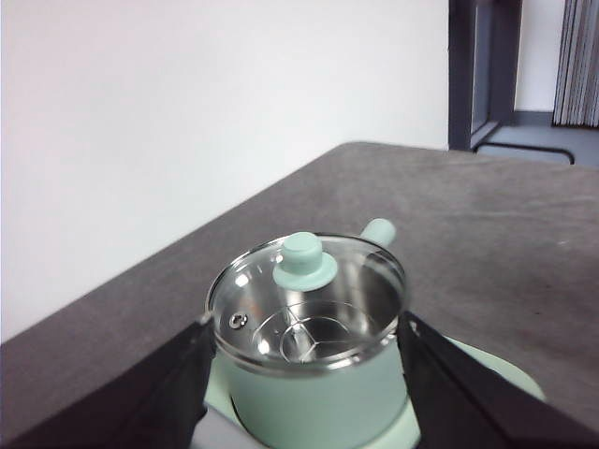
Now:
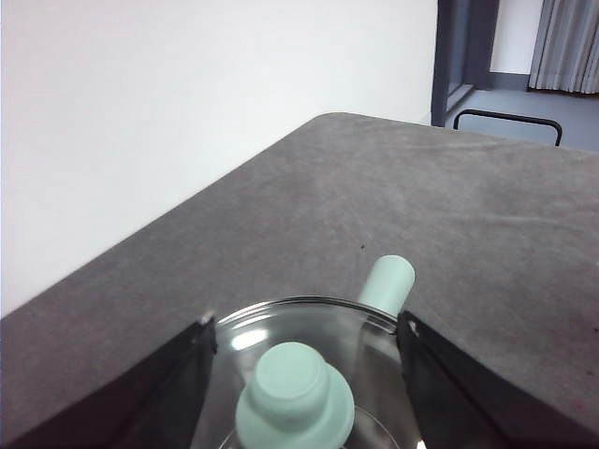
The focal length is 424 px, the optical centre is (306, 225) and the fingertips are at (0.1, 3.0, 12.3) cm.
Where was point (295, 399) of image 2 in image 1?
[303, 250]
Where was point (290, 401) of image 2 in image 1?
[301, 251]
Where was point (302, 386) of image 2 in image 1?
[307, 247]
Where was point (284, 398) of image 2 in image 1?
[298, 250]
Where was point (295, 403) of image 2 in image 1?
[303, 252]
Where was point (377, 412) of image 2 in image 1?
[367, 311]
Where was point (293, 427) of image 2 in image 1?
[302, 271]
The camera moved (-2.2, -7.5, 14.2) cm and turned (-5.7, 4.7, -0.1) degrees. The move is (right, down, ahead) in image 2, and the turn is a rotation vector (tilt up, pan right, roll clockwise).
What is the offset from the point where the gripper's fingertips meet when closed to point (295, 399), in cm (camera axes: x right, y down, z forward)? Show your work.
Match in image 1: (303, 250)
Lens distortion: small
Without the rotation = (303, 250) rotated by (5.7, -4.7, 0.1) degrees = (268, 208)
Parallax in y = 208 - 399 = -191 px
Pixels from centre = 208 - 225 = -17 px
Depth = (focal length * move down - pixels from centre * move ahead) / parallax = (424 * (-7.5) - (-17) * 14.2) / (-191) = (-3180 - (-241.4)) / (-191) = -2938.6 / (-191) = 15.4 cm
Right of the camera = (x - centre x) * depth / focal length = (295 - 306) * 15.4 / 424 = -0.4 cm
Down from the camera = (y - centre y) * depth / focal length = (399 - 225) * 15.4 / 424 = 6.3 cm
From the fingertips = (right, down, depth) - fingertips = (-0.4, 6.3, 15.4) - (0.1, 3.0, 12.3) = (-0.5, 3.3, 3.1) cm
Between the fingers? no
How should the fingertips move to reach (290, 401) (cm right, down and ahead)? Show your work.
Match in image 1: (301, 251)
Lens distortion: small
Without the rotation = (301, 251) rotated by (5.7, -4.7, 0.1) degrees = (266, 209)
Parallax in y = 209 - 401 = -192 px
Pixels from centre = 209 - 225 = -16 px
Depth = (focal length * move down - pixels from centre * move ahead) / parallax = (424 * (-7.5) - (-16) * 14.2) / (-192) = (-3180 - (-227.2)) / (-192) = -2952.8 / (-192) = 15.4 cm
Right of the camera = (x - centre x) * depth / focal length = (290 - 306) * 15.4 / 424 = -0.6 cm
Down from the camera = (y - centre y) * depth / focal length = (401 - 225) * 15.4 / 424 = 6.4 cm
From the fingertips = (right, down, depth) - fingertips = (-0.6, 6.4, 15.4) - (0.1, 3.0, 12.3) = (-0.7, 3.4, 3.1) cm
Between the fingers? no
